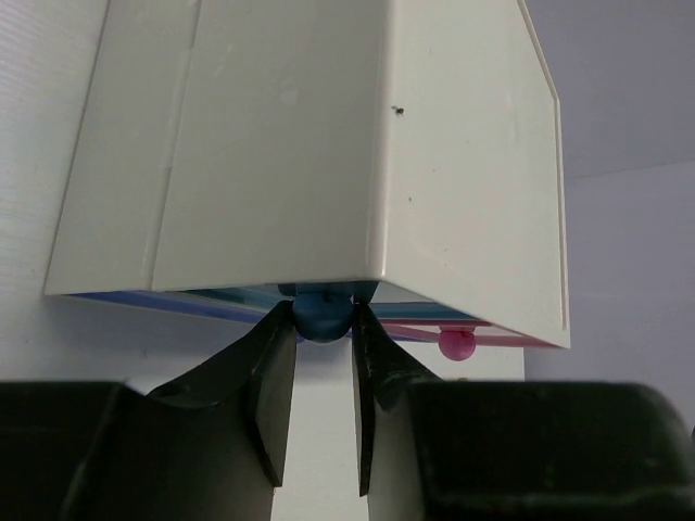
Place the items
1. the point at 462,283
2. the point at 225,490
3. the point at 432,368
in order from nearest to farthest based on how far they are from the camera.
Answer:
the point at 225,490 → the point at 462,283 → the point at 432,368

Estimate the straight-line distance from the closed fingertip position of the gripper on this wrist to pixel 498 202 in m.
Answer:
0.08

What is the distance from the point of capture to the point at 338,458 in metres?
0.33

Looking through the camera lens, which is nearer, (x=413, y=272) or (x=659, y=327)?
(x=413, y=272)

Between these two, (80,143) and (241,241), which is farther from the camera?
(80,143)

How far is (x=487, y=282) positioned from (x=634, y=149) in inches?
31.23

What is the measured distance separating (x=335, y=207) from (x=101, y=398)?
0.209 feet

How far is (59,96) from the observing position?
18.7 cm

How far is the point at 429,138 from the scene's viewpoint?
0.358ft

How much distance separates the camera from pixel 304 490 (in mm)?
295

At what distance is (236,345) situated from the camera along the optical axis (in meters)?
0.10

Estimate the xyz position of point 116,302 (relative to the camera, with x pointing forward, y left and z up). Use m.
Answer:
(0.197, 0.103, -0.017)

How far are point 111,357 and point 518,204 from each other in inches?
7.74

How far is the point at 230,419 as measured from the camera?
6.4 centimetres

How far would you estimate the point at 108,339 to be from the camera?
0.643 ft

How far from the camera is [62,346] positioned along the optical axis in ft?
0.59

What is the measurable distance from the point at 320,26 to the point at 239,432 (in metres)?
0.10

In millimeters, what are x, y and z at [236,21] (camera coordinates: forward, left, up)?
(132, 32, 76)

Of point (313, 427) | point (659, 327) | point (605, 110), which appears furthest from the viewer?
point (659, 327)

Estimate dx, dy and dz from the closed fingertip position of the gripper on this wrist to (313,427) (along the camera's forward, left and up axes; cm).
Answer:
(15.8, 1.4, -10.1)

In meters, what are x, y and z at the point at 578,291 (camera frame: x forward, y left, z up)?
(0.836, -0.472, -0.053)

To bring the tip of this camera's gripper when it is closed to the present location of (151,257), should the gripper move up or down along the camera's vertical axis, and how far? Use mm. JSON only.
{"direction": "up", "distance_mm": 19}

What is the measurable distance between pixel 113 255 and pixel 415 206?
107mm

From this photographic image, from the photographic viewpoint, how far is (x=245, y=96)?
120 mm

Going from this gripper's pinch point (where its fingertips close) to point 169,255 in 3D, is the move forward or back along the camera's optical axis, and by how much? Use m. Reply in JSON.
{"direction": "back", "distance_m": 0.025}

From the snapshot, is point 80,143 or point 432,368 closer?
point 80,143

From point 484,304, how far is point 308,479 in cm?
22.6
